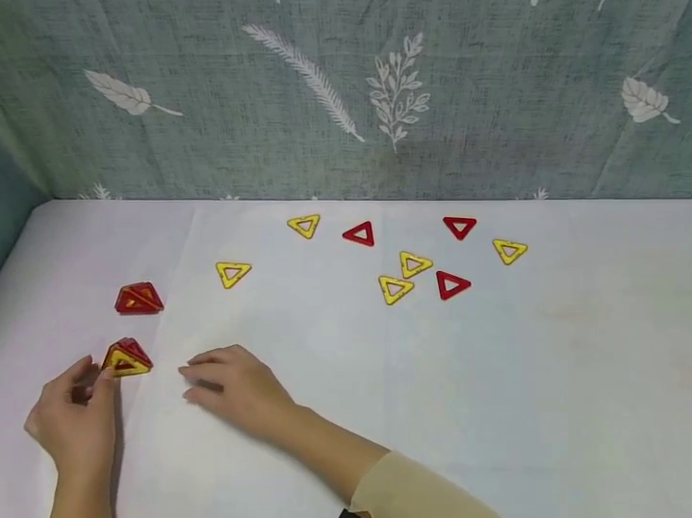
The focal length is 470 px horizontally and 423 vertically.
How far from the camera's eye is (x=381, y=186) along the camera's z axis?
26.03 inches

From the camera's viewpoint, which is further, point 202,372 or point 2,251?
point 2,251

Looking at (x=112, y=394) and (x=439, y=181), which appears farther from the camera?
(x=439, y=181)

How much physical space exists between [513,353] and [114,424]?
0.42 meters

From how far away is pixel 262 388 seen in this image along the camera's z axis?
1.519 ft

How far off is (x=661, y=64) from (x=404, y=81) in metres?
0.29

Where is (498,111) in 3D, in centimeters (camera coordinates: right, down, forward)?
(18.6, -20.1, 56.6)

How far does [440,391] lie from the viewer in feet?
1.60

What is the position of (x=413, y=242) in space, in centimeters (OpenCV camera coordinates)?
(9.1, -2.5, 62.5)

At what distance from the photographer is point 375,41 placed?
0.51 meters

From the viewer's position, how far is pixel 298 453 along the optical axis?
450 millimetres

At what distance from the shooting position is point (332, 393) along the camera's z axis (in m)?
0.50

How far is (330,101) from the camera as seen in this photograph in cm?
56.8

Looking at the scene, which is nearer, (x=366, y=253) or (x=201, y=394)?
(x=201, y=394)

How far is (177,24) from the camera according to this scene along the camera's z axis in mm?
515

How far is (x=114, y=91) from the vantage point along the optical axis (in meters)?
0.57

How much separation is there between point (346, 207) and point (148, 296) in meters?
0.29

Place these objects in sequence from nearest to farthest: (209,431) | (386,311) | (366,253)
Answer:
(209,431) < (386,311) < (366,253)

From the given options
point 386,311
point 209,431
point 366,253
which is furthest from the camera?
point 366,253

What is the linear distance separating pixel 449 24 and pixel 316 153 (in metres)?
0.23

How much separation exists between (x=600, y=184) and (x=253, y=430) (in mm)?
576

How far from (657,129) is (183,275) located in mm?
640

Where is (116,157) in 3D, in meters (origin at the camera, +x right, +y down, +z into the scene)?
(-0.308, -0.152, 0.644)
